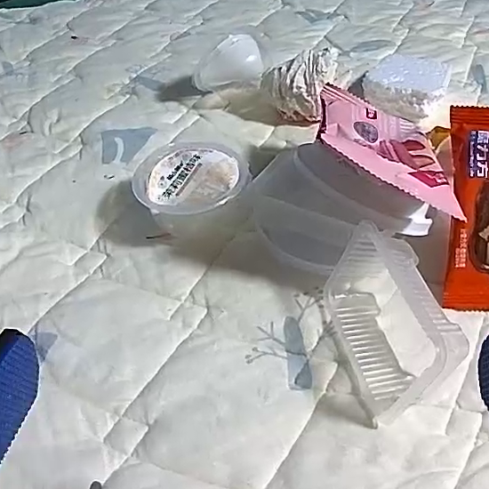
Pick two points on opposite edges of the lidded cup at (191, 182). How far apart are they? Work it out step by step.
True span ≈ 6.9 cm
Opposite edges: (141, 203), (247, 161)
Span in pixels = sqrt((247 - 141)^2 + (203 - 161)^2) = 114 px
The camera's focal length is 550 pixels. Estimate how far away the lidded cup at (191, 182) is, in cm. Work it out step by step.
Depth = focal length * true span / span in pixels = 550 * 6.9 / 114 = 33.3 cm
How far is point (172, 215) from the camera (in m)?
0.317
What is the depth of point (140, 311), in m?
0.295
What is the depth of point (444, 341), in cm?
25.6
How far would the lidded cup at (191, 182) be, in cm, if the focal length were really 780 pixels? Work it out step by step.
Depth = focal length * true span / span in pixels = 780 * 6.9 / 114 = 47.2 cm
